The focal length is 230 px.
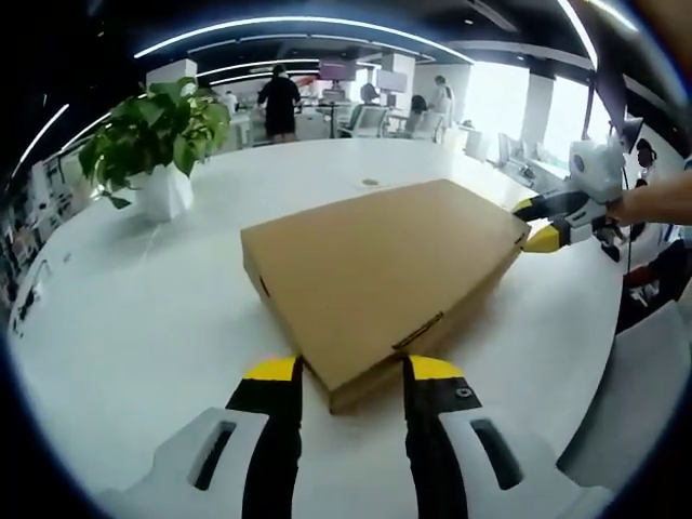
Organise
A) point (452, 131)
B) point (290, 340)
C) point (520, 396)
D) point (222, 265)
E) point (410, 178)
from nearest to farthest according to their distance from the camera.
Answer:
point (290, 340) → point (520, 396) → point (222, 265) → point (410, 178) → point (452, 131)

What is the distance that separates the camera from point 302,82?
15.302 feet

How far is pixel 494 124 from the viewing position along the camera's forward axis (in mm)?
3683

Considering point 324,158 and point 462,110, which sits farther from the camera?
point 462,110

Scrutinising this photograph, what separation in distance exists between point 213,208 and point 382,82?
361.1 cm

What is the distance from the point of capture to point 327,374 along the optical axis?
0.092m

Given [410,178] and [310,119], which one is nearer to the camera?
[410,178]

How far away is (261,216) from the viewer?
1.254ft

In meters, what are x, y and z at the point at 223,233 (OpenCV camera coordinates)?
(-0.220, -0.042, 0.338)

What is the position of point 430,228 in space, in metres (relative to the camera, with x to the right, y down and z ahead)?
(0.065, -0.025, 0.186)

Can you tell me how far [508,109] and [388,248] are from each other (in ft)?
18.216

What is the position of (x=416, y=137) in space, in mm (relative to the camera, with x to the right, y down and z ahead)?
(833, -1600, 2672)

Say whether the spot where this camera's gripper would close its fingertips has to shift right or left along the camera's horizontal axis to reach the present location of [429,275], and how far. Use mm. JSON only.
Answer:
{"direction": "right", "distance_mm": 52}

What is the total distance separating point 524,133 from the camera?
10.515 ft

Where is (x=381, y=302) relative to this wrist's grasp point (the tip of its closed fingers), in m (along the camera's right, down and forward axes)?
(0.017, -0.026, 0.000)

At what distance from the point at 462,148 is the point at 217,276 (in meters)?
5.173

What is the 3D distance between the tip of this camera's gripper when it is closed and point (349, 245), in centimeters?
6.9

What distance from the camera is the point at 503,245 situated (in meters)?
0.177

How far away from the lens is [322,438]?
13.5 centimetres

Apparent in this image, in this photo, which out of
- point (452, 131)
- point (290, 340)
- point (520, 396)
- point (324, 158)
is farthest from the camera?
point (452, 131)

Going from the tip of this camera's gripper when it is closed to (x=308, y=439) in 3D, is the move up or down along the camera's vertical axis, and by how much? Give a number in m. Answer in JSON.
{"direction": "down", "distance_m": 0.090}

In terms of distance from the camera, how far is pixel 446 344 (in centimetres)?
20.7

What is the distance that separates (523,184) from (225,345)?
303.0cm

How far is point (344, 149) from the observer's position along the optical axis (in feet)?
2.609

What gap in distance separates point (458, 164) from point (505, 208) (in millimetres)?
373

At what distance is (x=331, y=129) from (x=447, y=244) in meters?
3.190

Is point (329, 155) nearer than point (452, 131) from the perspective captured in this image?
Yes
